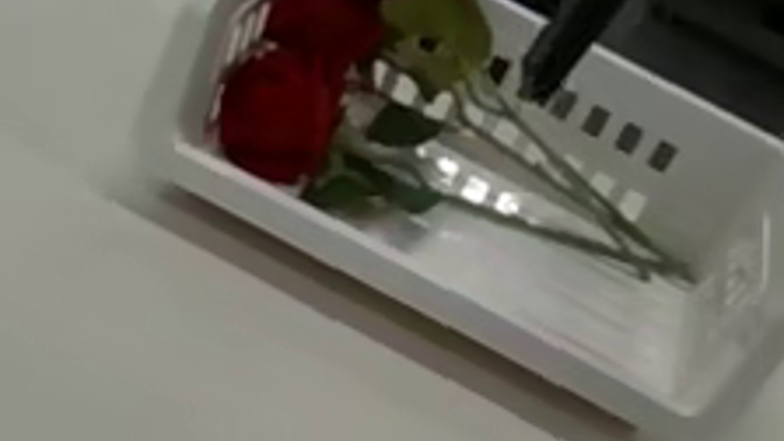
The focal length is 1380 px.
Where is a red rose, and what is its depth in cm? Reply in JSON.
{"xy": [278, 117], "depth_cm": 78.6}
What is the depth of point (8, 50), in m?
0.842
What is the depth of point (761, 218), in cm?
86.1
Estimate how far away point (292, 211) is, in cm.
73.9
